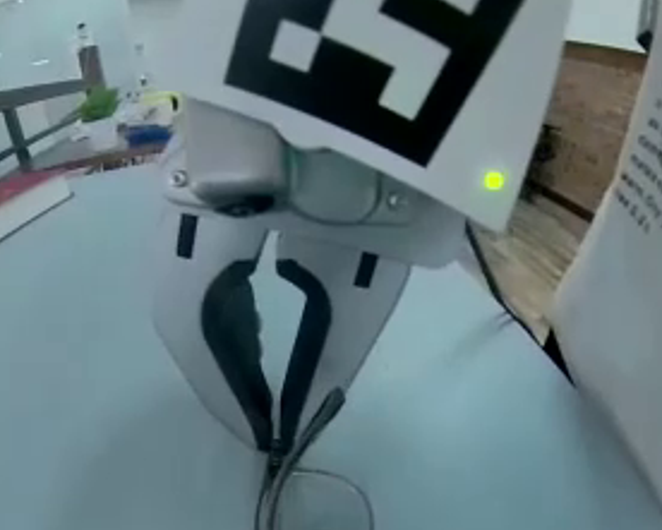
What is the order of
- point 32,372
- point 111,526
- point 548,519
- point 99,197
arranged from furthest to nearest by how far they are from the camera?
point 99,197 > point 32,372 > point 548,519 > point 111,526

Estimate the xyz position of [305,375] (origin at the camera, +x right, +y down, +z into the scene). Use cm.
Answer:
(-1.0, 4.5, 14.3)

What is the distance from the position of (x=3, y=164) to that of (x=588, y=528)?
6.536 ft

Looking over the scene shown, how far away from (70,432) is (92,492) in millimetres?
49

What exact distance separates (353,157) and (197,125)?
40 mm

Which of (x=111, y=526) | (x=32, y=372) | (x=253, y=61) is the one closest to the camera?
(x=253, y=61)

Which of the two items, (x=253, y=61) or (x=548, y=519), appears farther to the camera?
(x=548, y=519)

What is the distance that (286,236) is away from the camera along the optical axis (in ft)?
0.423

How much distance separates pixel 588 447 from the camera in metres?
0.185

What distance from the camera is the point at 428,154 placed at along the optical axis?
0.088 m

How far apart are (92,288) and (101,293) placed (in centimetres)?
1.9

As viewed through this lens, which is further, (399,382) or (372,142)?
(399,382)

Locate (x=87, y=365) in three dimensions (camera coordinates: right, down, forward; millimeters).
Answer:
(-173, 65, 214)

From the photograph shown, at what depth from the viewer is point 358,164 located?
0.356 ft

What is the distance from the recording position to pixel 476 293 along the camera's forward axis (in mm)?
331

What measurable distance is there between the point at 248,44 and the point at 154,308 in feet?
0.317

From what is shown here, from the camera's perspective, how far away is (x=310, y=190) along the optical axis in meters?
0.110

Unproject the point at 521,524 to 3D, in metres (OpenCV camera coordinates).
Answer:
(0.100, 0.119, 0.141)

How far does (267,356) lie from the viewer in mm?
236

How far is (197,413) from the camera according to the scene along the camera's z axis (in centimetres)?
18.7

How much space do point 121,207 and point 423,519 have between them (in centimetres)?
56.2

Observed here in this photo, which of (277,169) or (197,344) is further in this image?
(197,344)

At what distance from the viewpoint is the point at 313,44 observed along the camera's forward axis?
79 millimetres
